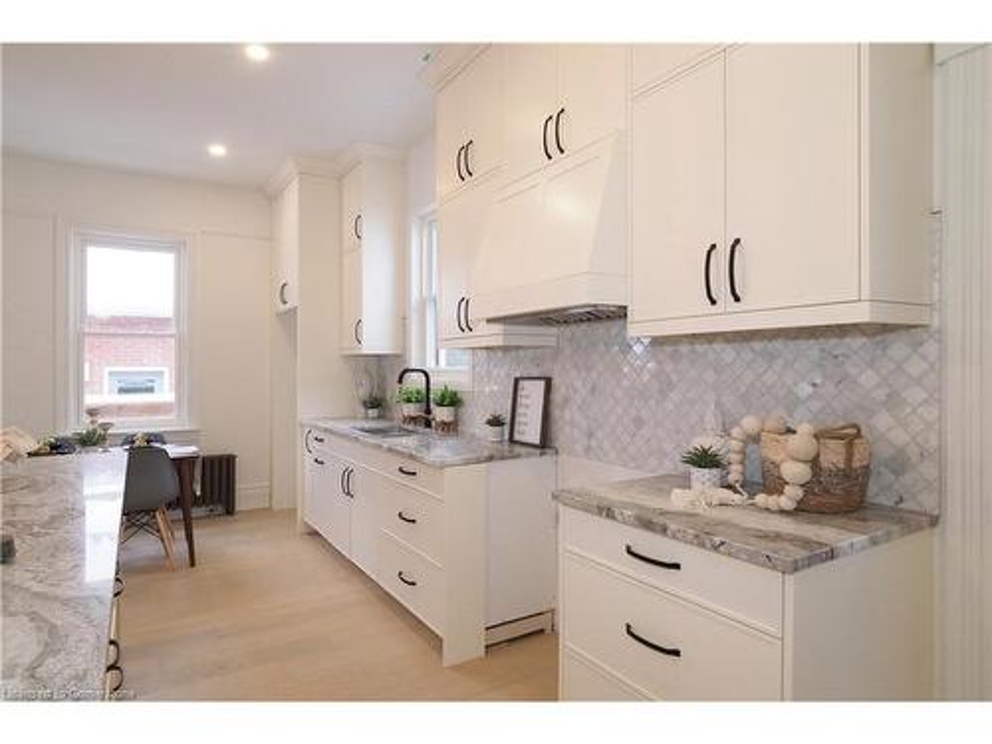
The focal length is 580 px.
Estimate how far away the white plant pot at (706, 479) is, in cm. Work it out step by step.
Endpoints: (688, 477), (723, 478)
Actual size ~ 10.8 cm
Size in pixels = sqrt((723 - 688)**2 + (478 - 477)**2) = 35 px
Distance from the camera = focal length * actual size / size in pixels = 580 * 10.8 / 35 = 179.0 cm
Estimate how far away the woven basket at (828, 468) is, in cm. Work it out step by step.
Endpoints: (761, 468), (870, 468)
Actual size ~ 29.1 cm
Size in pixels = 870 - 761 = 109 px
Distance from the camera = focal length * actual size / size in pixels = 580 * 29.1 / 109 = 154.8 cm
